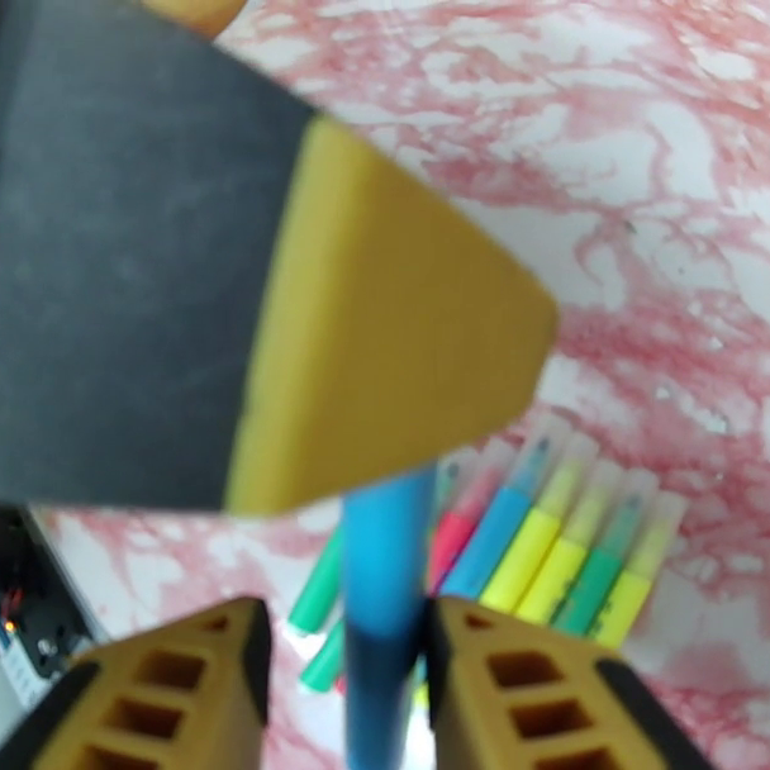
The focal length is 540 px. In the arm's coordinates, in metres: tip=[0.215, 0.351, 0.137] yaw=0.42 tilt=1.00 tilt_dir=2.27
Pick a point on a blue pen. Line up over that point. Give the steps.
Blue pen: pixel (385, 595)
Spot straight below the gripper: (363, 629)
Offset right in the image ≈ 0.010 m
Offset up in the image ≈ 0.006 m
Image right, in the arm's axes = (cos(yaw), sin(yaw)) = (cos(0.42), sin(0.42)) = (0.913, 0.408)
Image up, in the arm's axes = (-sin(yaw), cos(yaw)) = (-0.408, 0.913)
Move = offset right * image right + offset up * image up = 0.010 * (0.913, 0.408) + 0.006 * (-0.408, 0.913) = (0.007, 0.010) m
Target = tip + move = (0.215, 0.351) + (0.007, 0.010) = (0.222, 0.361) m
Distance to move = sqrt(0.007^2 + 0.010^2) = 0.012 m
Already lined up (within 0.02 m)? 0.012 < 0.02, so yes
